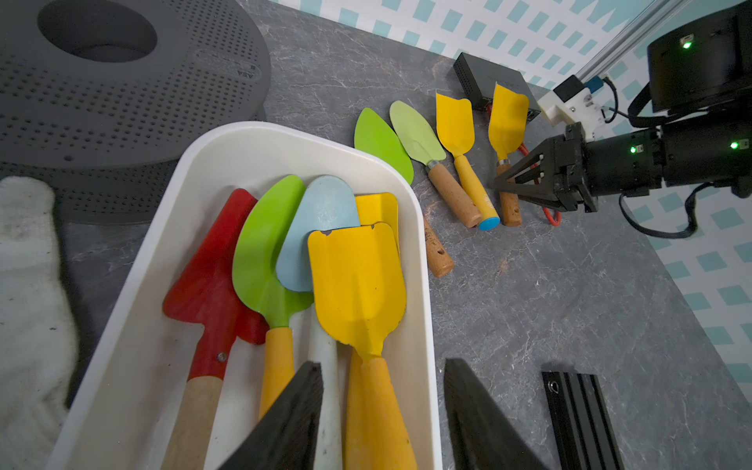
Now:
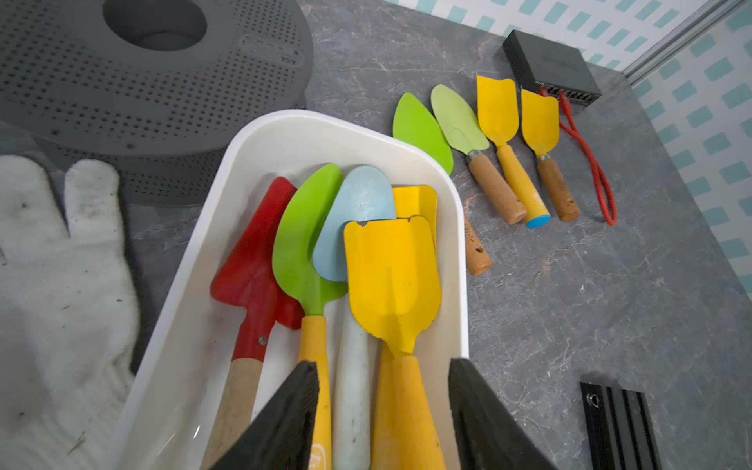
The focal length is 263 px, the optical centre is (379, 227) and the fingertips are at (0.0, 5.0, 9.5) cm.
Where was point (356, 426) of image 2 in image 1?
[326, 437]
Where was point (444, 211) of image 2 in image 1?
[405, 217]
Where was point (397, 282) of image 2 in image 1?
[364, 288]
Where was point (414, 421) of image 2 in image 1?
[383, 421]
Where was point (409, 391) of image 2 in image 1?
[377, 393]
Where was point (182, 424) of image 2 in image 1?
[132, 457]
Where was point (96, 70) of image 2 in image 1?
[29, 80]
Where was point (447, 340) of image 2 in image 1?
[413, 341]
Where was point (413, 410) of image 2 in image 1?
[382, 411]
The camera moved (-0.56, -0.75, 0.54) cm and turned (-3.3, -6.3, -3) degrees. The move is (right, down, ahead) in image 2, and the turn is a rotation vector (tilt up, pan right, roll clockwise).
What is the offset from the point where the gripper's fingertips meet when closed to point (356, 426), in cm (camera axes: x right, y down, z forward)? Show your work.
In image 1: (326, 437)
Lens distortion: small
Without the rotation = (326, 437) rotated by (3.3, 6.3, 3) degrees = (347, 408)
Disparity in y = 408 - 426 = -18 px
Pixels from centre = 408 - 227 = 181 px
Depth = (focal length * move down - pixels from centre * move ahead) / disparity = (263 * (-0.75) - 181 * 0.54) / (-18) = (-197.25 - 97.74) / (-18) = -294.99 / (-18) = 16.4 cm
Right of the camera: about -1.5 cm
Down from the camera: about 11.7 cm
Offset = (right, down, depth) - fingertips = (-1.5, 11.7, 16.4) - (0.0, 5.0, 9.5) = (-1.5, 6.7, 6.9) cm
Between the fingers? no
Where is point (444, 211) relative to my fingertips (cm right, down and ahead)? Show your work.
In image 1: (405, 217)
Lens distortion: small
Without the rotation = (405, 217) rotated by (3.3, 6.3, 3) degrees = (436, 204)
Disparity in x = 436 - 444 = -8 px, too small to triangulate
Estimated depth: about 21.0 cm
Right of the camera = (x - centre x) * depth / focal length = (444 - 379) * 21.0 / 263 = 5.2 cm
Down from the camera = (y - centre y) * depth / focal length = (211 - 227) * 21.0 / 263 = -1.3 cm
Offset = (right, down, depth) - fingertips = (5.2, -1.3, 21.0) - (0.0, 5.0, 9.5) = (5.2, -6.3, 11.5) cm
Between the fingers? no
